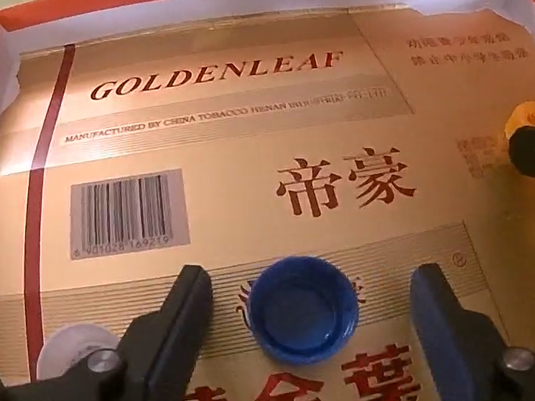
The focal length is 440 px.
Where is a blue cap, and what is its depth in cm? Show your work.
Position in the image: (303, 308)
Opposite edges: (270, 265), (334, 354)
Size in the image = √((334 − 270)² + (354 − 265)²) = 110 px
True size ≈ 3.0 cm
Distance from the camera = focal length × true size / size in the image = 440 × 3.0 / 110 = 12.0 cm
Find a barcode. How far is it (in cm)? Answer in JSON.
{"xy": [128, 212], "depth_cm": 13.8}
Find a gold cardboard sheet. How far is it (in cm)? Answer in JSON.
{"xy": [246, 161], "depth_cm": 15.7}
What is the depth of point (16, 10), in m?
0.17
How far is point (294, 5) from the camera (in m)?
0.22
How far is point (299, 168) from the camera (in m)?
0.16
